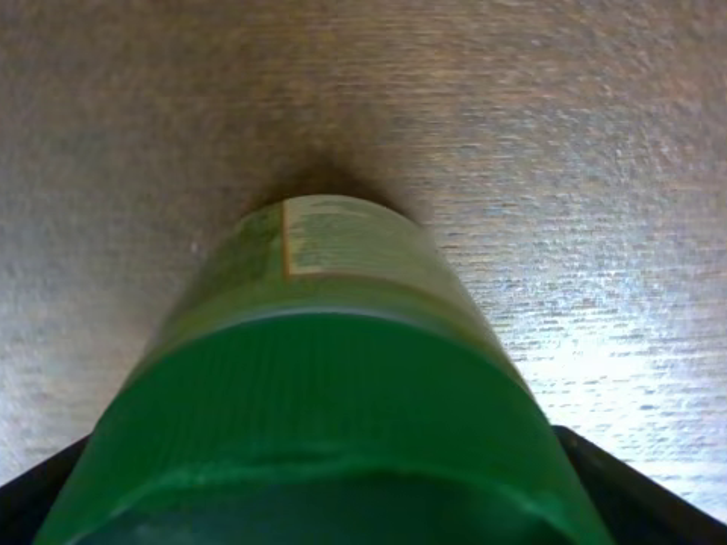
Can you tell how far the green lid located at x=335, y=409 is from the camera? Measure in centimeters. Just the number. 5.5
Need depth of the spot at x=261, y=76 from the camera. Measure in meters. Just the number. 0.104
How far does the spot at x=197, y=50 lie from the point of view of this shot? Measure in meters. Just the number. 0.101
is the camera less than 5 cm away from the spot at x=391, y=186 nope
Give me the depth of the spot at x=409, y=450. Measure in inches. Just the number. 2.1
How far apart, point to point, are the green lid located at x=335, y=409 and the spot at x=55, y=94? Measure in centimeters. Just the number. 9.5
